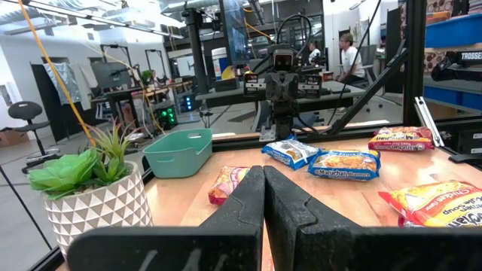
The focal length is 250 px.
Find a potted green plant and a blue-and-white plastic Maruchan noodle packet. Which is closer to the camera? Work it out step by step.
Potted green plant: at (89, 183), depth ≈ 32.9 cm
Blue-and-white plastic Maruchan noodle packet: at (347, 165), depth ≈ 48.1 cm
Compare the depths: 32.9 < 48.1
Closer to the camera: potted green plant
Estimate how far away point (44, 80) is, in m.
4.94
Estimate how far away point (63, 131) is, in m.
5.09
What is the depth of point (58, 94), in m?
5.15
